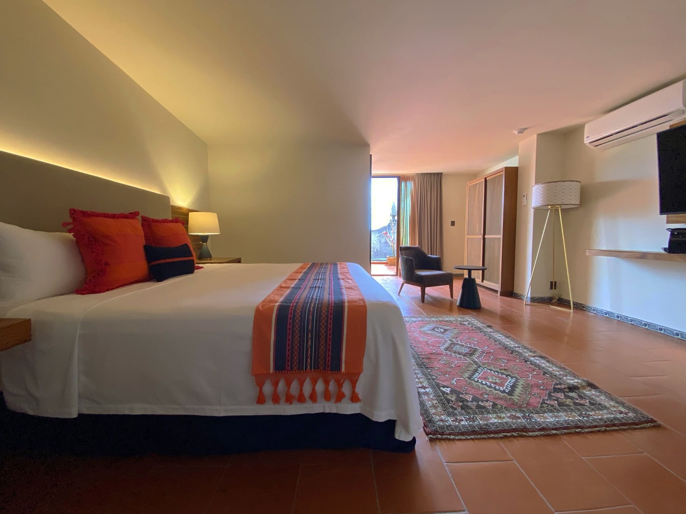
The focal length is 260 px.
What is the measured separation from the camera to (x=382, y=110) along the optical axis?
10.1 feet

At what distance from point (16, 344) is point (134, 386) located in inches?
16.6

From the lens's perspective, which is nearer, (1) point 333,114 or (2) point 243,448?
(2) point 243,448

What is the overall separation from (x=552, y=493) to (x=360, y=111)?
11.3 feet

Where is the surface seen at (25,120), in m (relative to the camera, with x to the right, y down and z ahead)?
(-1.94, -0.83, 1.61)

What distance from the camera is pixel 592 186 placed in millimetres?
3520

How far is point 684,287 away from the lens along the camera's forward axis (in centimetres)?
258

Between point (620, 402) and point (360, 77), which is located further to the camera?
point (360, 77)

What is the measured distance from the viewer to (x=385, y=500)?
1.01 metres

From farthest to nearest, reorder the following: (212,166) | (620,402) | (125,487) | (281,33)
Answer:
(212,166) > (281,33) > (620,402) > (125,487)

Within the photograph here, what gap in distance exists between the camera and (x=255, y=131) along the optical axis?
3.72 metres

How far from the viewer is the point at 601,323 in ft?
10.0

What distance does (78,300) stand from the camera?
1259 mm

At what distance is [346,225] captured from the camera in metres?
4.38

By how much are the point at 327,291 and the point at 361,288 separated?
196 mm

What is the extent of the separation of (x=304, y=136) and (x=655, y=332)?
190 inches

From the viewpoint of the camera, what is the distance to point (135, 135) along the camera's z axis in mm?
2521

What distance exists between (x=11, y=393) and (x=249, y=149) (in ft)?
12.7

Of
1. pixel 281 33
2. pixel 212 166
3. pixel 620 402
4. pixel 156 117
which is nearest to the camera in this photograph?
pixel 620 402

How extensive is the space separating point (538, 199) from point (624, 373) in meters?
2.49

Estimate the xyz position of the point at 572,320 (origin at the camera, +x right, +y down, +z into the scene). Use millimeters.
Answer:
(2799, 768, 3205)

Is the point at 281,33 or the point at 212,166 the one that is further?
the point at 212,166

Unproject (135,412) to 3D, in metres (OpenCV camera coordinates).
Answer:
(-0.86, 0.64, 1.09)
